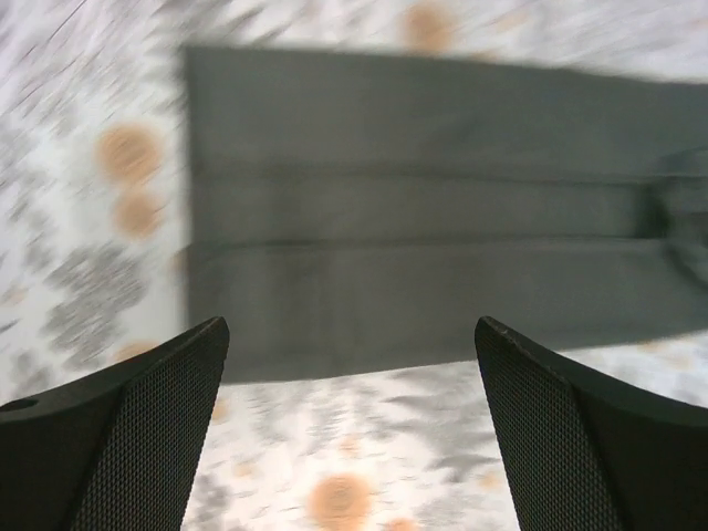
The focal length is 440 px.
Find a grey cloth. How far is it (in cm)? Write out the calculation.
Location: (384, 201)
Edge pixels: (446, 60), (446, 361)
Size in the image = 361 - 60 = 301 px
Real size ≈ 23.7 cm
Distance = focal length * real size / size in the image = 440 * 23.7 / 301 = 34.6 cm
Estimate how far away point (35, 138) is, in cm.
27.8
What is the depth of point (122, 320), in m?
0.289
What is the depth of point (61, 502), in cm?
6.7
